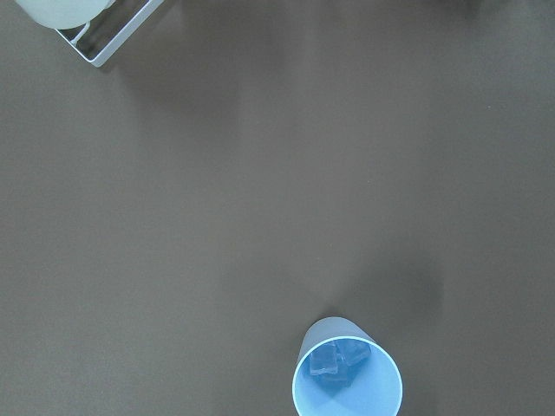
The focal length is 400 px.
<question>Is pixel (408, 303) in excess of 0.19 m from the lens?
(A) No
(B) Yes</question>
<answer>B</answer>
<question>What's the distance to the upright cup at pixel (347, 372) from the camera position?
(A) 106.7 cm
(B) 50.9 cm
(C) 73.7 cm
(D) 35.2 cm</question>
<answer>D</answer>
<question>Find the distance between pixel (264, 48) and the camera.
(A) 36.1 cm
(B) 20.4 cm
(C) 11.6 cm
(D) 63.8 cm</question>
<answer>A</answer>
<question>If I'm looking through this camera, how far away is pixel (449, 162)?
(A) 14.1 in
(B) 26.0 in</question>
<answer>A</answer>
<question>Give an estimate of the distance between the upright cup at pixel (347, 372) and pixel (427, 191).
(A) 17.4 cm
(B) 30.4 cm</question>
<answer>A</answer>
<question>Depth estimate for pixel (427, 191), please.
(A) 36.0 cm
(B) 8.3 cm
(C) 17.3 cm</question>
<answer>A</answer>
